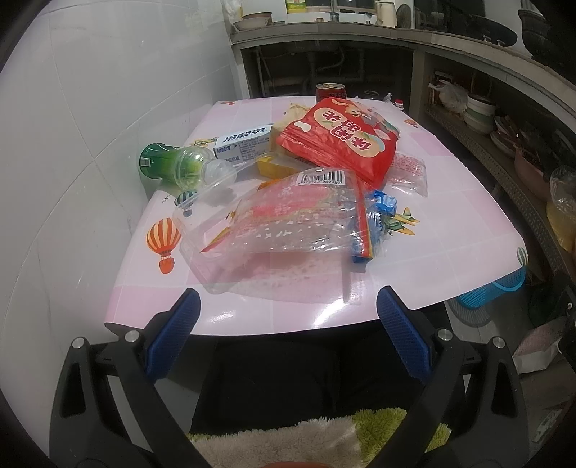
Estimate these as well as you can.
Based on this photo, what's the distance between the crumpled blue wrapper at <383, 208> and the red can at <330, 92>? Close to 294 millimeters.
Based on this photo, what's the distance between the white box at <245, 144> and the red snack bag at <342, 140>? Close to 134 millimeters.
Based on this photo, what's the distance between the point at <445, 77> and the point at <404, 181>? Close to 1078 millimeters.
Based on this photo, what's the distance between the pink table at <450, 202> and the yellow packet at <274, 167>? Close to 261 millimeters.
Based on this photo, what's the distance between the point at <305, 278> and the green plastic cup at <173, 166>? Close to 246 millimeters.
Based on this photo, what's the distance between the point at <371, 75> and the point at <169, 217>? Close to 1618 millimeters.
